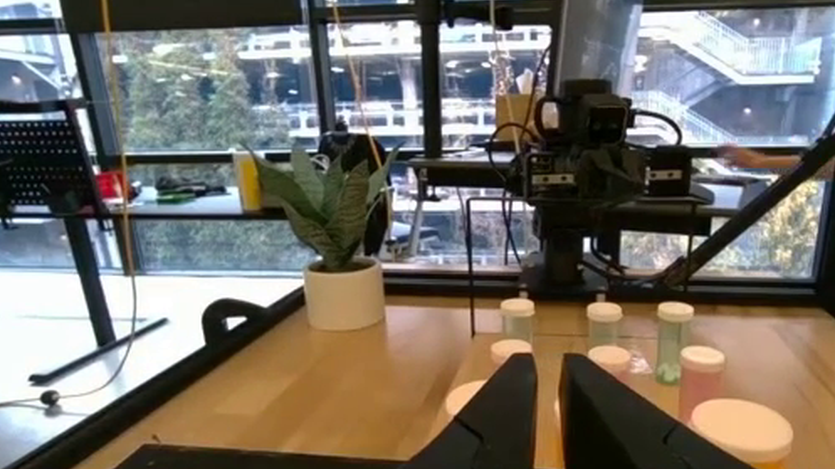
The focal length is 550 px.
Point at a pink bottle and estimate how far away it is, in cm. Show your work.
Position in the image: (703, 360)
Edge pixels: (681, 384), (721, 386)
Apparent size = sqrt((721 - 681)^2 + (386 - 384)^2) = 40 px
True size ≈ 2.5 cm
Depth = focal length * true size / apparent size = 550 * 2.5 / 40 = 34.4 cm
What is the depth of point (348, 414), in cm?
48.8
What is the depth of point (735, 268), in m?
0.83
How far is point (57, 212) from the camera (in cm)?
209.0
